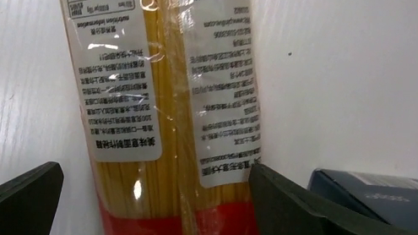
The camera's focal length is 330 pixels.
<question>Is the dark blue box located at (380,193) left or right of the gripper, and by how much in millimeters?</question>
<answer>103 right</answer>
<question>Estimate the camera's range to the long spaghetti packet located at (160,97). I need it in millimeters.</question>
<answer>138</answer>
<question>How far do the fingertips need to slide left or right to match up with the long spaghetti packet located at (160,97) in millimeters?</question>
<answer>3 right</answer>
